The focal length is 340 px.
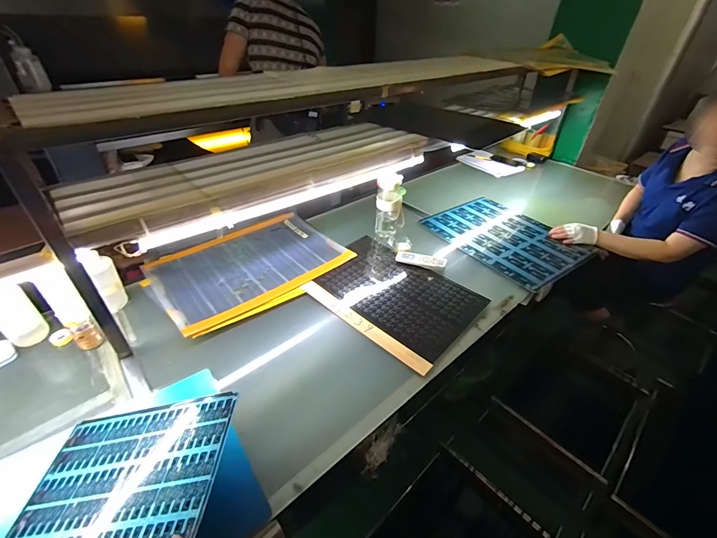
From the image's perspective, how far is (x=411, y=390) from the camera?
767mm

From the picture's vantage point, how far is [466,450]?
4.268 feet

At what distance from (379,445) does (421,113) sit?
7.111ft

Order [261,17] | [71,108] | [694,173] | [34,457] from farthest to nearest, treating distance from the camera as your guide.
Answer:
[261,17]
[694,173]
[34,457]
[71,108]

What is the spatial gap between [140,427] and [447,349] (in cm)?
67.5

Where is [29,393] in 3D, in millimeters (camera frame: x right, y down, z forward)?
(-763, 288, 795)

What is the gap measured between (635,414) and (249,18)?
243.3 cm

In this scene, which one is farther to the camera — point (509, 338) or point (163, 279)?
point (509, 338)

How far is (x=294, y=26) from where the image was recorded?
156.9 centimetres

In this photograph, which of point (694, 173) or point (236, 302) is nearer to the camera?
point (236, 302)

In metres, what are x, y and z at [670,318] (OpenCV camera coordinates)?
(1.545, 0.247, 1.694)

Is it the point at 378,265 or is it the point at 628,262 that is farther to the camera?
the point at 628,262

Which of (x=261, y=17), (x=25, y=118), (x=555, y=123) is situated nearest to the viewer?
(x=25, y=118)

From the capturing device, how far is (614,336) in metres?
1.884

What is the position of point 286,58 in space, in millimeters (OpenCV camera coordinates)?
(-343, -999, 1624)

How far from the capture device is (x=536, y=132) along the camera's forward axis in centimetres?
208.7

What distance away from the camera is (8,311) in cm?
79.6

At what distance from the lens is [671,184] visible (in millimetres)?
1268

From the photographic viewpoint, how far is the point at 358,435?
2.247 feet

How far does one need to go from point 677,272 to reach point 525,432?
3.185ft

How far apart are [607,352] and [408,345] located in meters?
1.616

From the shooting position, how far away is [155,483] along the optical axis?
1.757 ft

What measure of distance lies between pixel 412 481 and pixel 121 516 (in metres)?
0.938
